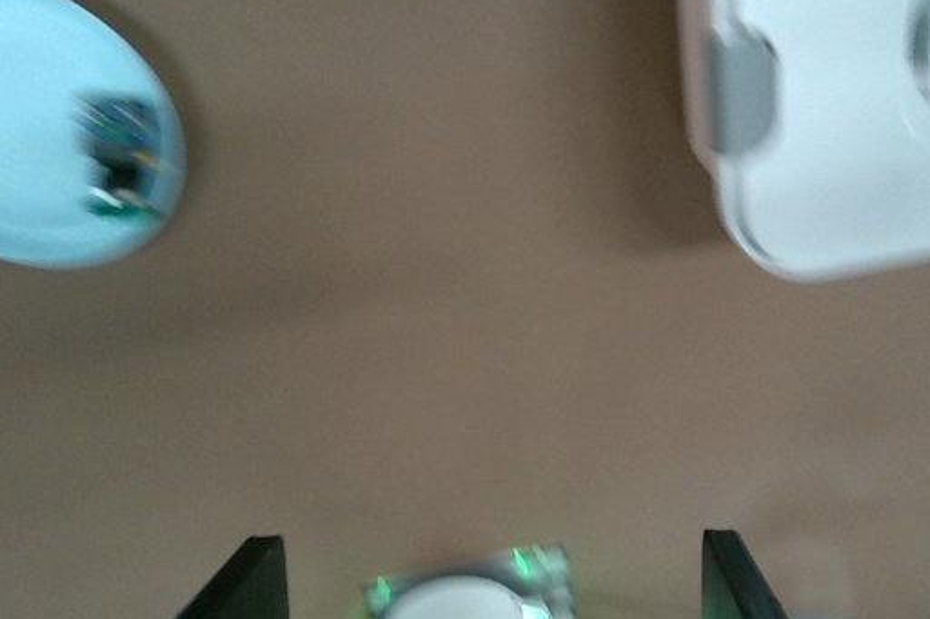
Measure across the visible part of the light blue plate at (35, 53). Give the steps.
Actual size ≈ 17.5 cm
Edges: (70, 2), (70, 265)
Apparent size = 265 - 2 = 263 px
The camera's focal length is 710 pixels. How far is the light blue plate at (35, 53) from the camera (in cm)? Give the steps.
Distance from the camera = focal length · actual size / apparent size = 710 · 17.5 / 263 = 47.2 cm
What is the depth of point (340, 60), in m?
0.475
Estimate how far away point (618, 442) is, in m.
0.648
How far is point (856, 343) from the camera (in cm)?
64.3
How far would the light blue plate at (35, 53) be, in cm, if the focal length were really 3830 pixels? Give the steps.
Distance from the camera = focal length · actual size / apparent size = 3830 · 17.5 / 263 = 254.8 cm
